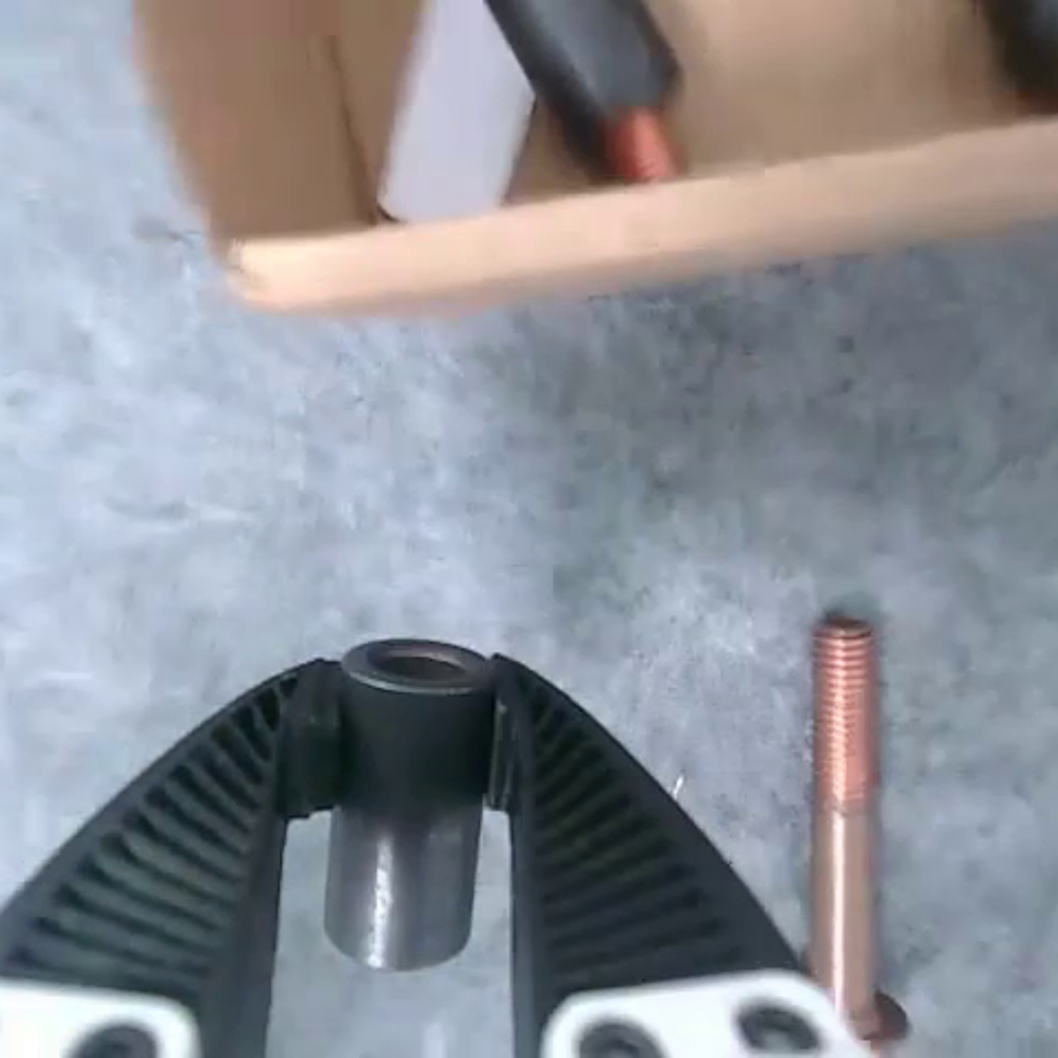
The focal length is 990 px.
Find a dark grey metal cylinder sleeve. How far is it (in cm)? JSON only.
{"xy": [415, 695], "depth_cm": 11.2}
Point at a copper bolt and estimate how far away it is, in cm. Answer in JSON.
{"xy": [847, 651], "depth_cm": 15.3}
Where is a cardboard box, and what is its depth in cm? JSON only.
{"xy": [847, 126], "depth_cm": 14.3}
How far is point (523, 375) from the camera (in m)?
0.156
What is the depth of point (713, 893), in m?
0.088
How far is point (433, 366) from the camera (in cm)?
15.8
